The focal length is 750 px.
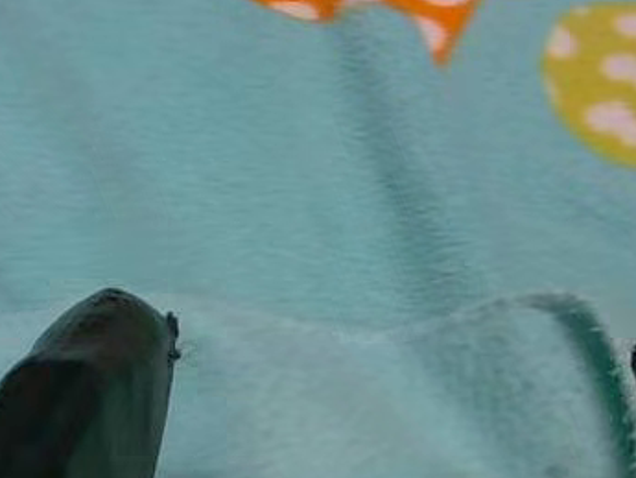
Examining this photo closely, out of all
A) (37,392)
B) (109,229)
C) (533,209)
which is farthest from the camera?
(533,209)

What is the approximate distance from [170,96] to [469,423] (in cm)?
12.5

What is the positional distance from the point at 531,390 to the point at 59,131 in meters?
0.142

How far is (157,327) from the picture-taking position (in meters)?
0.099

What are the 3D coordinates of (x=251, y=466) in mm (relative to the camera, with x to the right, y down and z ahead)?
(-14, 48, 155)

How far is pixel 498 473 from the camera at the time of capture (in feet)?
0.536

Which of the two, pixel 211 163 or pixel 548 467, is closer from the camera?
pixel 548 467

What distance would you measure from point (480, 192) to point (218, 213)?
76mm

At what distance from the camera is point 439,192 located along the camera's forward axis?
0.703 feet

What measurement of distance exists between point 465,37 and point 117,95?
0.119 m

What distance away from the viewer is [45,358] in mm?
77

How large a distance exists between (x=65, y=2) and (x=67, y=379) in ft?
0.640

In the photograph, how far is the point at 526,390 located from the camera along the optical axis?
0.178 metres

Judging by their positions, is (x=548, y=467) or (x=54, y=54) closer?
(x=548, y=467)

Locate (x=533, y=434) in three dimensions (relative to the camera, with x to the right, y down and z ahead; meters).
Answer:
(0.051, 0.046, 0.170)

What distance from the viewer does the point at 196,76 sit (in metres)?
0.229

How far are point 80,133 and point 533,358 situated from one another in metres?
0.134

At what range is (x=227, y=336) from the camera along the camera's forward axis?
174mm

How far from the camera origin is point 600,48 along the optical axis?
10.59 inches

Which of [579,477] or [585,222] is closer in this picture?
[579,477]

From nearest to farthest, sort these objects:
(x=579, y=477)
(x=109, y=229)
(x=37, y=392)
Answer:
1. (x=37, y=392)
2. (x=579, y=477)
3. (x=109, y=229)

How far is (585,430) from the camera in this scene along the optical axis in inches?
6.81

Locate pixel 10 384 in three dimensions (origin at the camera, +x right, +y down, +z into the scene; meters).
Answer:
(-0.030, 0.014, 0.074)
